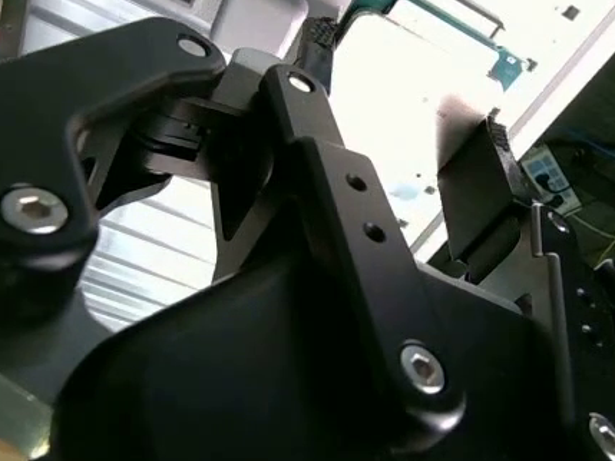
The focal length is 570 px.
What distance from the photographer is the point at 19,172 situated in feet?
0.226

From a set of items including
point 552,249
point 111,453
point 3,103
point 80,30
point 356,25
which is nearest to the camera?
point 111,453

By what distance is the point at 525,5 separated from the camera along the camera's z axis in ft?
1.044

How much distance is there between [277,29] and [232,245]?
0.392ft

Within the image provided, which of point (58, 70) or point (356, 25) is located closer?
point (58, 70)

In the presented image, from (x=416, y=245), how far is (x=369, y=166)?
1.256ft

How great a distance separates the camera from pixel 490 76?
141 mm

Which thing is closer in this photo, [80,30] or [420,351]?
[420,351]

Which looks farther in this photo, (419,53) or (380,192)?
(419,53)

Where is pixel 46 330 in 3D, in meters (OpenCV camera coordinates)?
(-0.030, 0.011, 0.068)

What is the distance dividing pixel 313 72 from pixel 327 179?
0.048 metres

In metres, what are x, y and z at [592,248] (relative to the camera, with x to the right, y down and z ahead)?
(0.794, 0.051, 1.522)

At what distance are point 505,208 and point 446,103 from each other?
0.033 metres

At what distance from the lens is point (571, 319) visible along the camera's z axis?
9.0cm

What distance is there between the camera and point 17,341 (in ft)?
0.216

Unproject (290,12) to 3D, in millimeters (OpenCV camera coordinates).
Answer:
(-6, -77, 198)

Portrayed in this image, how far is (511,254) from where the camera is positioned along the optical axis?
0.396 feet

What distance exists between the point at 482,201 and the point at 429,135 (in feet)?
0.080

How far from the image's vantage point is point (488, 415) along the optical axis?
0.077 m

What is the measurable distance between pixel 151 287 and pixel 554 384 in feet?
1.595

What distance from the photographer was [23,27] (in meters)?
0.350

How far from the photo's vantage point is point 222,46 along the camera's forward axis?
0.684 feet

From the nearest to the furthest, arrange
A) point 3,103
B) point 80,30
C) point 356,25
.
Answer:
point 3,103, point 356,25, point 80,30
